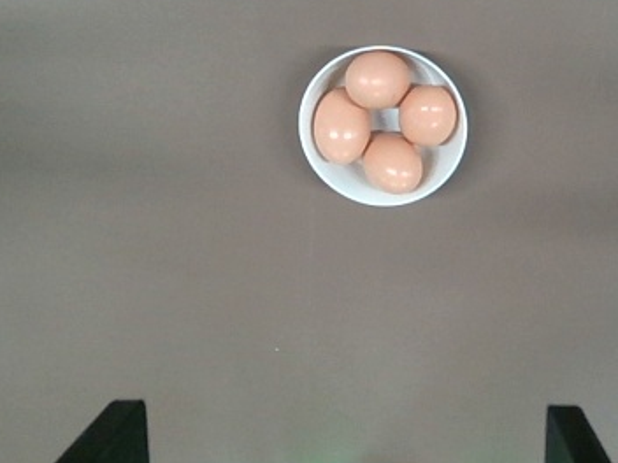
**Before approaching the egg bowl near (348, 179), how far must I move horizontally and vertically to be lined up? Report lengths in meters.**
0.022 m to the left and 0.015 m up.

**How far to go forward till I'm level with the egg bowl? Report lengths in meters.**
0.348 m.

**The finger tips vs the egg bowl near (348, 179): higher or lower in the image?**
Lower.

